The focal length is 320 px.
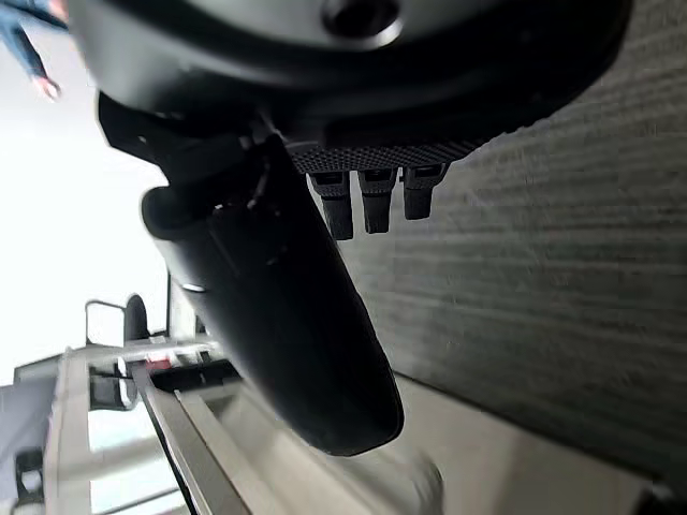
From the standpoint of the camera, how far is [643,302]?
18.11 inches

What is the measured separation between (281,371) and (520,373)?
652mm

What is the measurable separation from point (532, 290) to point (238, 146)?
63.4 cm

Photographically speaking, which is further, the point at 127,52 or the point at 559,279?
the point at 559,279

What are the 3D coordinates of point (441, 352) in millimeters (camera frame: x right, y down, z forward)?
(227, 189, 729)

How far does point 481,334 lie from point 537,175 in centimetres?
31.4

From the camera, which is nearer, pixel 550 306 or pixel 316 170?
pixel 316 170

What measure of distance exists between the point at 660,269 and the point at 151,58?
2.027ft

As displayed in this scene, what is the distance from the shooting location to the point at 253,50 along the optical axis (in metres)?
0.046

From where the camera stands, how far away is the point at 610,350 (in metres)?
0.492

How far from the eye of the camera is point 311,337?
6.7 cm

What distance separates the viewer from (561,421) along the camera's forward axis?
54.5 centimetres

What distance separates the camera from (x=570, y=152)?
0.527 m

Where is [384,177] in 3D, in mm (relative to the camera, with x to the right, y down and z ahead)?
(17, -36, 126)

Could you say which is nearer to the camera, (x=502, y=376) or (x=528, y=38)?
(x=528, y=38)

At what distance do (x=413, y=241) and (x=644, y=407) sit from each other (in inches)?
19.44

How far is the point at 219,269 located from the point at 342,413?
46 millimetres

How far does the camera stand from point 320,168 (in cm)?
8.2

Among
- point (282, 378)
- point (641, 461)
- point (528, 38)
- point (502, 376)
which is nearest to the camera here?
point (528, 38)

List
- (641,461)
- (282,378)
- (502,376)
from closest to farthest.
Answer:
(282,378) → (641,461) → (502,376)

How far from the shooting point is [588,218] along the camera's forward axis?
1.667ft

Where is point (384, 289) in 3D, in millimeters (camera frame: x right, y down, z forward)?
(117, 54, 869)

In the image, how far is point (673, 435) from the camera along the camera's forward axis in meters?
0.433
